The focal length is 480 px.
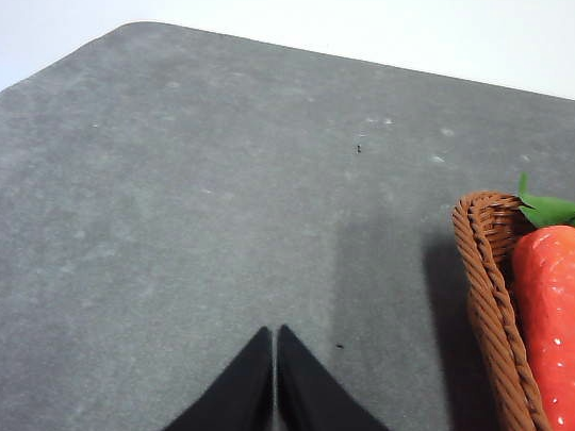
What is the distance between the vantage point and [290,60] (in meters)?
0.684

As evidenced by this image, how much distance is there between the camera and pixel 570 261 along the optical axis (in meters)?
0.255

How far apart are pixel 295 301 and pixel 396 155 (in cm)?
23.8

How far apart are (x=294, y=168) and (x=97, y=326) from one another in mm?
227

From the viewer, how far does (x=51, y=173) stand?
0.370m

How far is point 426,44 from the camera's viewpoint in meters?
0.698

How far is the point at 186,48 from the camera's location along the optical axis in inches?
26.11

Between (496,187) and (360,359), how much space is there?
0.866ft

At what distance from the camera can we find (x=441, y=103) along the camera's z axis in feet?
2.038

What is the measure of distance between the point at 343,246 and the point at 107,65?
1.263 feet

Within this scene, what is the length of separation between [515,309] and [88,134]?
0.361 meters

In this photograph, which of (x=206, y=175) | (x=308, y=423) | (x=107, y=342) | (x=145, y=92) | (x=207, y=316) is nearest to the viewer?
(x=308, y=423)

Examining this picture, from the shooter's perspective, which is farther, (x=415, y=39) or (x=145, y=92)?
(x=415, y=39)

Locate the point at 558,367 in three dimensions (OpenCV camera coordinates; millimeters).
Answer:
(126, 71, 228)

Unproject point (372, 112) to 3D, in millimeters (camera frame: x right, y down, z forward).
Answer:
(98, -120, 563)

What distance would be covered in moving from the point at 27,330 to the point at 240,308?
0.114 m

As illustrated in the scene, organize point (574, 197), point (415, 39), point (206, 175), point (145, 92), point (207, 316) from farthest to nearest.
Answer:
point (415, 39), point (145, 92), point (574, 197), point (206, 175), point (207, 316)

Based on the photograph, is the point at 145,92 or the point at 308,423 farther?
the point at 145,92

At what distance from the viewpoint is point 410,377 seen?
0.868 feet

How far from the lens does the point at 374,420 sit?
0.269ft

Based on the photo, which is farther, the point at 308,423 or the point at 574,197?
the point at 574,197

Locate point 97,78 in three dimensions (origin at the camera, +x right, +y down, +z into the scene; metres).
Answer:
(-0.208, -0.150, 0.530)

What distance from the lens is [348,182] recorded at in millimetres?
427
